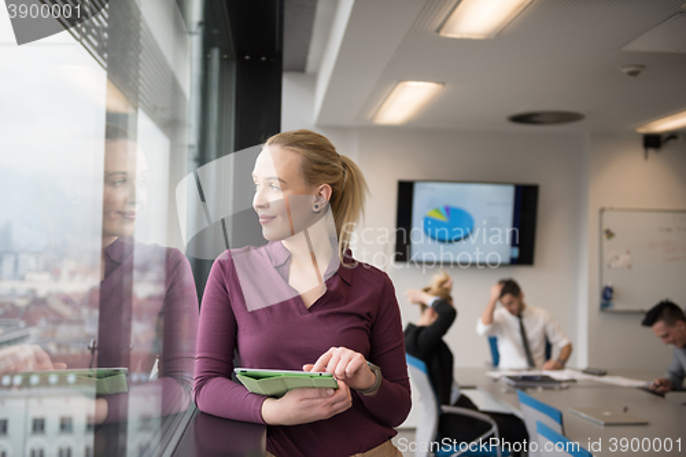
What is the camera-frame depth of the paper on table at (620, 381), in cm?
340.4
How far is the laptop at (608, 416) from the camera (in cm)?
251.0
